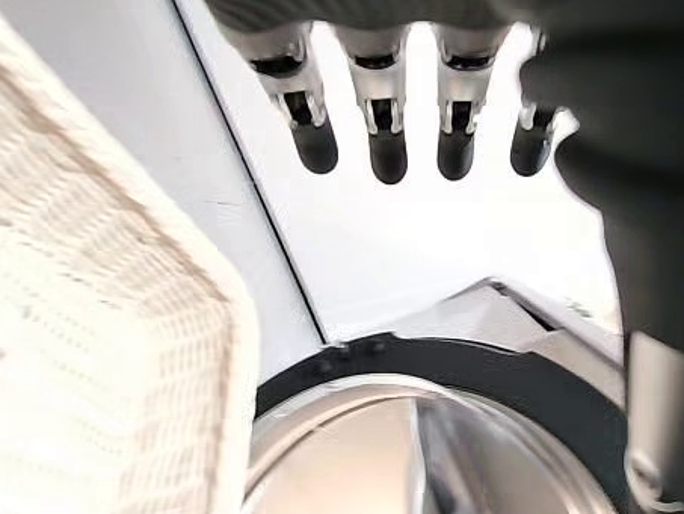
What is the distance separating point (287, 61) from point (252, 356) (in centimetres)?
25.3

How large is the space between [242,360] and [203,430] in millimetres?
52

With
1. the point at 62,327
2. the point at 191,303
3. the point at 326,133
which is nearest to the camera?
the point at 326,133

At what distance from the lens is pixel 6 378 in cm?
23.9

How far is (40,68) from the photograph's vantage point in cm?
24.6

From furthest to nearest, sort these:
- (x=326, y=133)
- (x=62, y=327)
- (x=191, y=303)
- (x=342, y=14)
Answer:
(x=191, y=303), (x=62, y=327), (x=326, y=133), (x=342, y=14)

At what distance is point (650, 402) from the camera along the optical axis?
6.8 cm

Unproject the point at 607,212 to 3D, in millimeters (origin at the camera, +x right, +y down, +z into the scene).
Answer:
(35, -6, 60)

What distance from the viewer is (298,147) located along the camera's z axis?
6.54 inches

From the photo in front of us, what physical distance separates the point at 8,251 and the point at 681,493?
0.297 meters

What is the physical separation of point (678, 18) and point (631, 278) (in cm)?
3.2

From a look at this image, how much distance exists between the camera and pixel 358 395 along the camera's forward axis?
1.287ft

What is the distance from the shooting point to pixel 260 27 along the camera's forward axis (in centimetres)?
9.2

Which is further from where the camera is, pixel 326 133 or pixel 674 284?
pixel 326 133

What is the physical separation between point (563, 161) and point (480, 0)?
2.8 centimetres

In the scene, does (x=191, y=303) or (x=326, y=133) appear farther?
(x=191, y=303)

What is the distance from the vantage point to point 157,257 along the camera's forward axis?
1.033ft

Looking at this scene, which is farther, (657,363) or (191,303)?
(191,303)

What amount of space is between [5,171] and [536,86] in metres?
0.273

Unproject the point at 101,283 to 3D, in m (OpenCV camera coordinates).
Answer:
(-0.144, 0.017, 0.308)

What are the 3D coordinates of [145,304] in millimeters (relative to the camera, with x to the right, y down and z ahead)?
(-128, 33, 329)

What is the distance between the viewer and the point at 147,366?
0.320 meters

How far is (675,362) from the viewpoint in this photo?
0.061 meters
